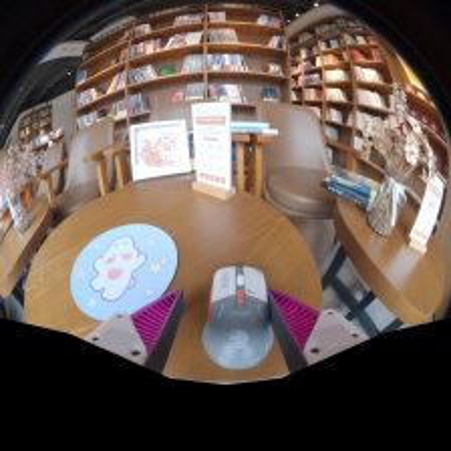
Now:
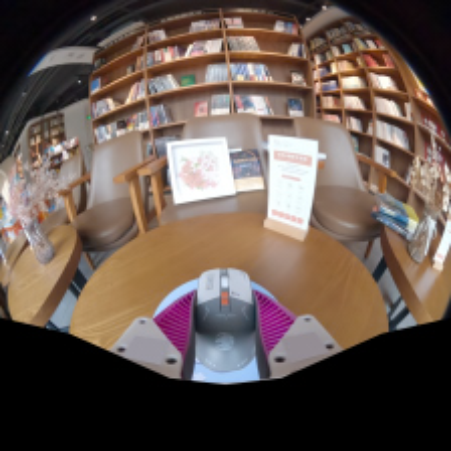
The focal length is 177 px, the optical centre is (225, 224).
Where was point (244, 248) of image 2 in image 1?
[166, 205]
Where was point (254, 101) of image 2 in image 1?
[228, 89]
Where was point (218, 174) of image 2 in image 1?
[175, 153]
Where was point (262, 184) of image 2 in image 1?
hidden
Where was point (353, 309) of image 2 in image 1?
[264, 265]
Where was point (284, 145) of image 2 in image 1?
[204, 111]
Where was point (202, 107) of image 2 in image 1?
[178, 96]
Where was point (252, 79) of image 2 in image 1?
[228, 69]
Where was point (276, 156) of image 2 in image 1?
[198, 121]
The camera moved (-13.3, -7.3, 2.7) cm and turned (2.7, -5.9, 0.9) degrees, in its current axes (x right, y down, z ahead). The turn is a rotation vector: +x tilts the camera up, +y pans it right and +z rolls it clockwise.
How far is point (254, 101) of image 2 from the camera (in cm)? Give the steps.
Match in image 1: (228, 89)
Lens distortion: too large to triangulate
Estimated depth ~ 140.7 cm
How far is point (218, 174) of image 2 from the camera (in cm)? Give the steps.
Match in image 1: (175, 153)
Lens distortion: too large to triangulate
Estimated depth ~ 79.9 cm
